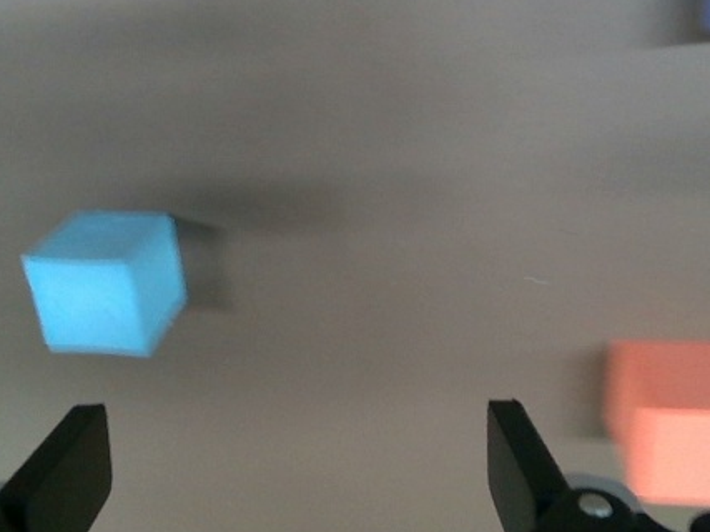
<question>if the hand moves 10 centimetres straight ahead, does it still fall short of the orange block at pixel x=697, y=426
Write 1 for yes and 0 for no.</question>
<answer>1</answer>
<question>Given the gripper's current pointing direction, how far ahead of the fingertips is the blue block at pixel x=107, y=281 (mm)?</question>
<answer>171 millimetres</answer>
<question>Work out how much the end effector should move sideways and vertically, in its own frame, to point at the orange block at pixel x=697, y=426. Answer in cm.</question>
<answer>18.8 centimetres right; 7.9 centimetres down</answer>
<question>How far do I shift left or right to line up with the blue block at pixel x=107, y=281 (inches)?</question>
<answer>4.3 inches left</answer>
